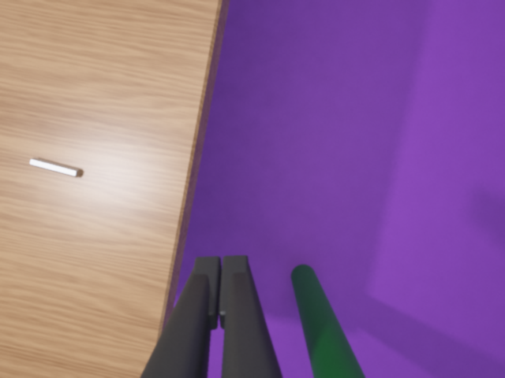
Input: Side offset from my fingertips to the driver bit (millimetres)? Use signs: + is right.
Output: -125
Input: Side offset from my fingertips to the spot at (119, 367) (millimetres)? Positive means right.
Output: -86
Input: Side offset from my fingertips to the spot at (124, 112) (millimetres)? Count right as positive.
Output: -77
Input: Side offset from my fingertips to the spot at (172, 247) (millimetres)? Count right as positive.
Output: -45
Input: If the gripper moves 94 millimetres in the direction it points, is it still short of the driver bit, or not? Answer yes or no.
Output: Yes
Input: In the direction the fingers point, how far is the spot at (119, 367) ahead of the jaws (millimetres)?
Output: 58
